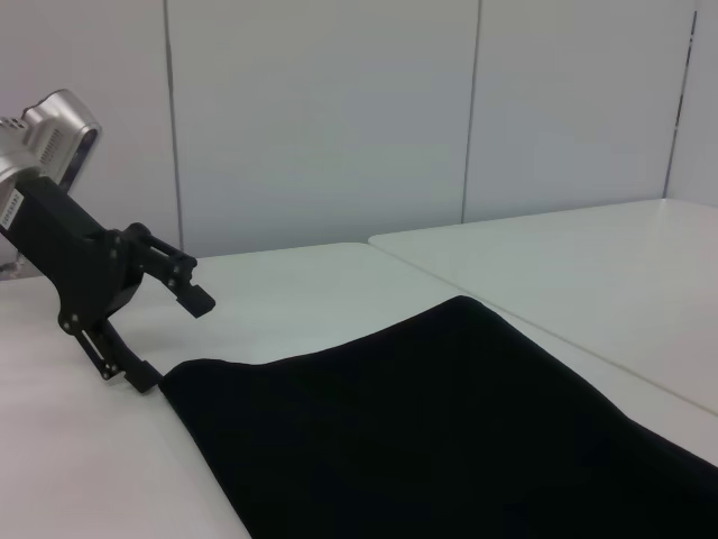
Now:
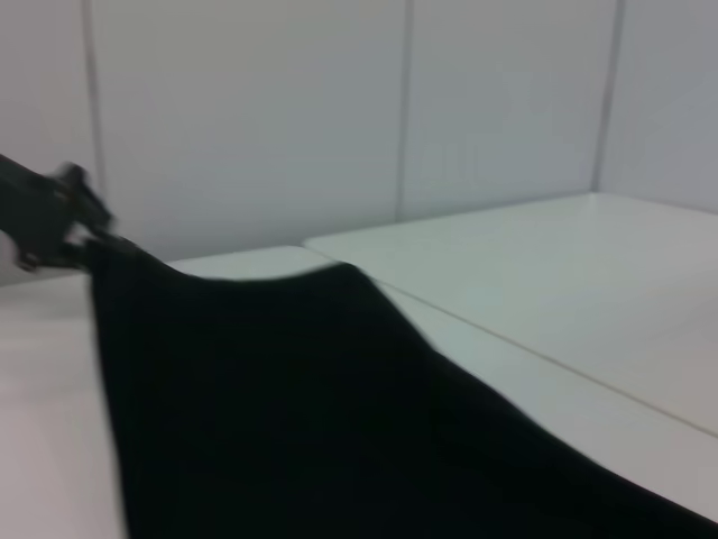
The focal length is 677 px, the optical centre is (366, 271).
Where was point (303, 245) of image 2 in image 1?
[370, 242]
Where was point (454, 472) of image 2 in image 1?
[530, 474]
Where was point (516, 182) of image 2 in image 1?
[584, 186]
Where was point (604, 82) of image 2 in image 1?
[680, 87]
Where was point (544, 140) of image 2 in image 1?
[615, 145]
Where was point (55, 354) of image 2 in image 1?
[138, 338]
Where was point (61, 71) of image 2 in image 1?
[146, 67]
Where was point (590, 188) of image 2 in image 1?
[661, 195]
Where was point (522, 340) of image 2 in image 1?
[594, 347]
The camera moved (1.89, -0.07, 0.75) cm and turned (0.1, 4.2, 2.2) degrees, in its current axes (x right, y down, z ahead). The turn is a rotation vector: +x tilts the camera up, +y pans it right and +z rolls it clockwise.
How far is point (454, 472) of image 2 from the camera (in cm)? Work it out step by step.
Same point in image 1: (530, 474)
Lens distortion: small
Without the rotation = (530, 474) rotated by (-0.1, -4.2, -2.2) degrees = (486, 467)
Parallax in x = 486 - 454 = 32 px
Pixels from centre = 486 - 366 = 120 px
Depth = (focal length * move right - pixels from centre * move ahead) / parallax = (677 * 1.89 - 120 * 0.75) / 32 = (1279.53 - 90) / 32 = 1189.53 / 32 = 37.2 cm
